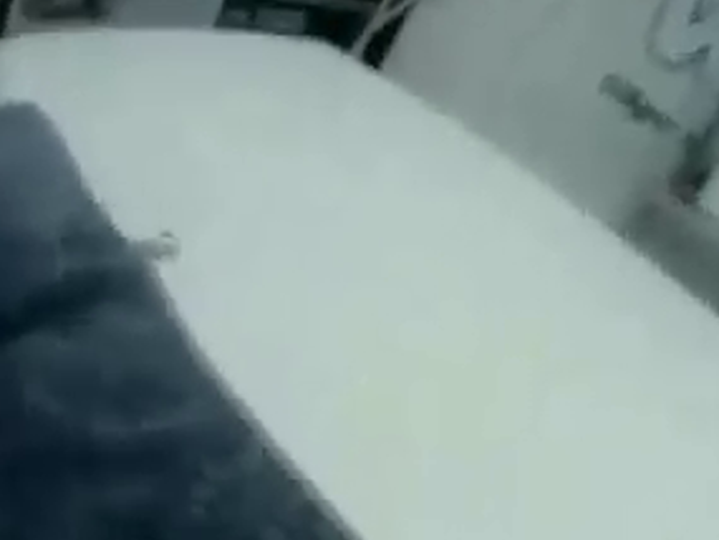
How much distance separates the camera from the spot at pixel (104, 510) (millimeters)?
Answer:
about 226 mm
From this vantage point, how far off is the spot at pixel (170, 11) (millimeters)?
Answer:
about 2356 mm
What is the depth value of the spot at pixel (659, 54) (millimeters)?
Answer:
about 2070 mm
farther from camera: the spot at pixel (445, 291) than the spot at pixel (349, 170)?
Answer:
no
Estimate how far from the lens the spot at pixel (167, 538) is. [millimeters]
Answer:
about 226 mm
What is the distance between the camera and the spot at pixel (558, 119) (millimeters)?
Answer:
about 2465 mm
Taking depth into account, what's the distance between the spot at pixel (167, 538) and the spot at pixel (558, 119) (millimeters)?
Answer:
about 2622 mm
